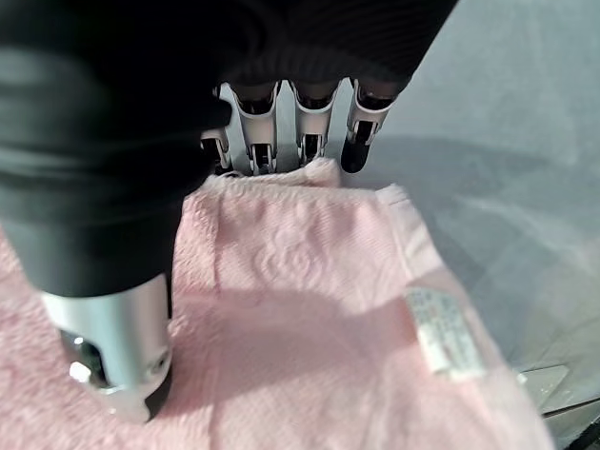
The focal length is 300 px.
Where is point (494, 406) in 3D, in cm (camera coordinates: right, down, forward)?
(9.0, 8.4, 14.0)

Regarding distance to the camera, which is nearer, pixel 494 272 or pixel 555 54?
pixel 555 54

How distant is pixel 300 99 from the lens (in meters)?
0.130

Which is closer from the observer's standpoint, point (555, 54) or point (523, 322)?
point (555, 54)

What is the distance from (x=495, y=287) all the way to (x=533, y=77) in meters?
0.186

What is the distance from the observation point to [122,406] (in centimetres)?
7.7

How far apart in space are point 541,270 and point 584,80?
0.177 meters

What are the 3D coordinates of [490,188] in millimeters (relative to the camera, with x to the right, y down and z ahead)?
(148, -28, 247)

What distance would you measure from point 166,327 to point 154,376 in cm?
1.3

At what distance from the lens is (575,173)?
266 mm

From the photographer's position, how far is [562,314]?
14.09 inches

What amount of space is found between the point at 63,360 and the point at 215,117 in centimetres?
11.7

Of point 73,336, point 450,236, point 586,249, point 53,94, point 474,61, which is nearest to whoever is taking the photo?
point 53,94

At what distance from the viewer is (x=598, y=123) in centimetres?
24.8

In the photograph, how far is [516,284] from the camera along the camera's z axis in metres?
0.310

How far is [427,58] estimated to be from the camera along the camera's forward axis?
0.605 feet

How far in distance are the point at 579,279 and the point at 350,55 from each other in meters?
0.403

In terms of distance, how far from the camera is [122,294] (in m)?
0.060

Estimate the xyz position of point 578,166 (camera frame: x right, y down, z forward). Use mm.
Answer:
(230, -49, 263)

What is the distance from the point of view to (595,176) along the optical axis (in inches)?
10.82

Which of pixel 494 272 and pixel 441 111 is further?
pixel 494 272

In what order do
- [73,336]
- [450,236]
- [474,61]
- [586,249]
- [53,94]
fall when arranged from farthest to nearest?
[586,249], [450,236], [474,61], [73,336], [53,94]

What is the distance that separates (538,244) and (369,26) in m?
0.312
